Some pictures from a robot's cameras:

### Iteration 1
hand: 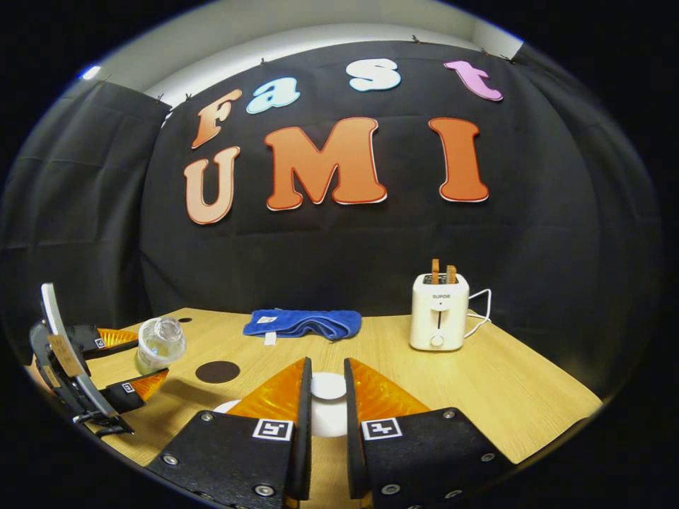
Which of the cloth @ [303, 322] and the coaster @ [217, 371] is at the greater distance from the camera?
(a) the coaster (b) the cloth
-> b
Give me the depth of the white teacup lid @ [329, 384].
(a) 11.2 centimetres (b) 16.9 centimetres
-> a
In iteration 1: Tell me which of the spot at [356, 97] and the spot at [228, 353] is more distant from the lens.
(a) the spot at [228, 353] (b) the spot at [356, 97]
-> b

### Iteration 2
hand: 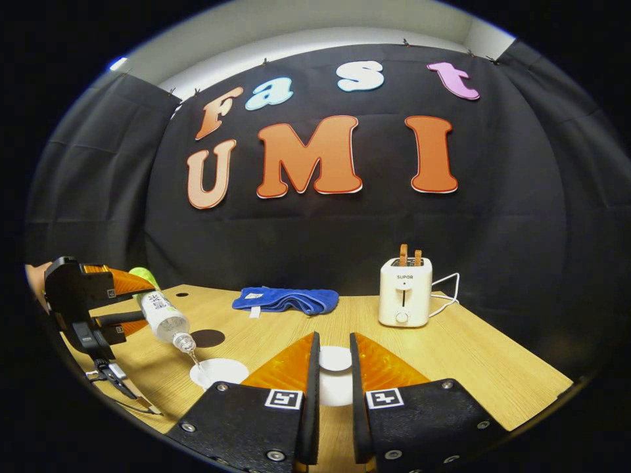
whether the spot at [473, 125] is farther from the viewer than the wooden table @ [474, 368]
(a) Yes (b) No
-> a
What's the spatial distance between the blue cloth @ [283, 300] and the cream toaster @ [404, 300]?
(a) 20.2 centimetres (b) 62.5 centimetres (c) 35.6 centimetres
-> c
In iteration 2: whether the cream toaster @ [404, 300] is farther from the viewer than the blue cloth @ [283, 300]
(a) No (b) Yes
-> a
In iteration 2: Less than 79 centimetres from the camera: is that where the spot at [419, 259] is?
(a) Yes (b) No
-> a
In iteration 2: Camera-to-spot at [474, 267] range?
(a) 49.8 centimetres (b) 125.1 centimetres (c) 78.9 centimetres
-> a
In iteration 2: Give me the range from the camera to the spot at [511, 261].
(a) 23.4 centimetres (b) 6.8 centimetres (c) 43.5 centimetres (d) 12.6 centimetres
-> c
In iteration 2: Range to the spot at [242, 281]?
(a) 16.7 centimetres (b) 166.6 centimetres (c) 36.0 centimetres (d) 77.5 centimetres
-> d
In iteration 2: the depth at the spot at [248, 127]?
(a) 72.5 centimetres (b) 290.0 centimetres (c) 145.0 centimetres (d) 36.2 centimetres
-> a
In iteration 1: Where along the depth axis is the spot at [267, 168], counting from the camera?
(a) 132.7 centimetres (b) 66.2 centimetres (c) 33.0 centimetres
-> b
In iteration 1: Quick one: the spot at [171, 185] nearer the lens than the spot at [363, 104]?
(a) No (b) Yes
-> a
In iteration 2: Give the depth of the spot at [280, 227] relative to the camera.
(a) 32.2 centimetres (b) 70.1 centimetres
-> b
